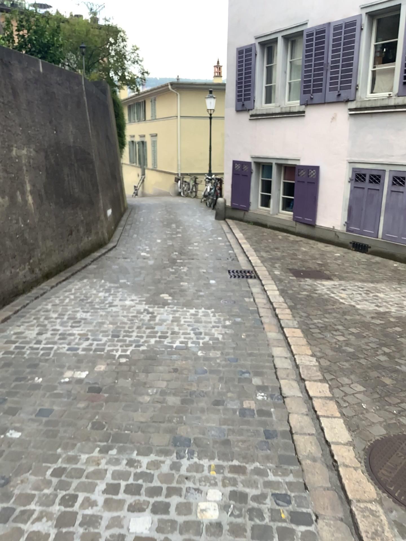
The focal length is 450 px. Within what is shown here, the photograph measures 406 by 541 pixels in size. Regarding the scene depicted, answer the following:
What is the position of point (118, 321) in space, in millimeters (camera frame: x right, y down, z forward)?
(-792, 537, 4301)

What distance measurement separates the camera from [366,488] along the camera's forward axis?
2.14m

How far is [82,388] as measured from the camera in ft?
9.84

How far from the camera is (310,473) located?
2279 millimetres

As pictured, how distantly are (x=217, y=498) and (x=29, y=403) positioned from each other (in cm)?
136

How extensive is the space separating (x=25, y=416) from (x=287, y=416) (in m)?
1.57

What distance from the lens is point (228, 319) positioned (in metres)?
4.47

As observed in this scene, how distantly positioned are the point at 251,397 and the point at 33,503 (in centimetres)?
147

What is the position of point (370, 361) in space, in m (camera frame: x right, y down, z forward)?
(1.32, 0.76, 3.56)

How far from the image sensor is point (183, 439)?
8.25ft

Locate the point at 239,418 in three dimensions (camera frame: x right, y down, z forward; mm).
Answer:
(222, 931, 2748)

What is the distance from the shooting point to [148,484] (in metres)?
2.15

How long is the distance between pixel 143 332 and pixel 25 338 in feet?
3.26

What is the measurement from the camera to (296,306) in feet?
15.8

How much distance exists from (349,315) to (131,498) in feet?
10.5

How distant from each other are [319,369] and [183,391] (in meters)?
1.04

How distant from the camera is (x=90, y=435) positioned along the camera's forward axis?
2.51 meters

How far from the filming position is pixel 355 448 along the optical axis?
8.01ft
